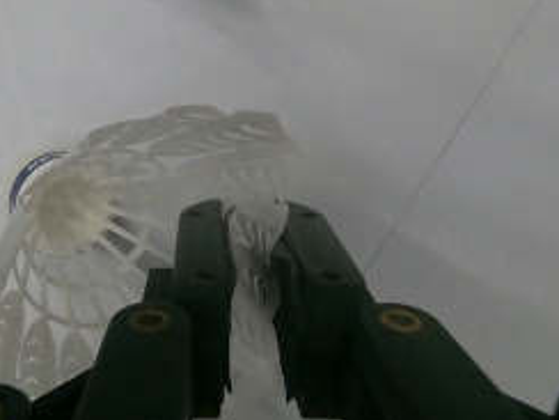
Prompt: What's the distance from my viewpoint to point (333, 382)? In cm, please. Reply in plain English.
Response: From the lens, point (333, 382) is about 8.0 cm away.

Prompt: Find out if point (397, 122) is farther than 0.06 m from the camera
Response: Yes.

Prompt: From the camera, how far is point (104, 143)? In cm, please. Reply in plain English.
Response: Relative to the camera, point (104, 143) sits at a depth of 12.8 cm.

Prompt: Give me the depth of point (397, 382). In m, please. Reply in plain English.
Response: The distance from the camera to point (397, 382) is 0.062 m.

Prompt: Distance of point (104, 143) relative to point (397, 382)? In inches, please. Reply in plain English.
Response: Going straight from point (397, 382) to point (104, 143) covers 3.8 in.

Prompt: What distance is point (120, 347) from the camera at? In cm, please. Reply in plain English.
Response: The range from the camera to point (120, 347) is 6.4 cm.

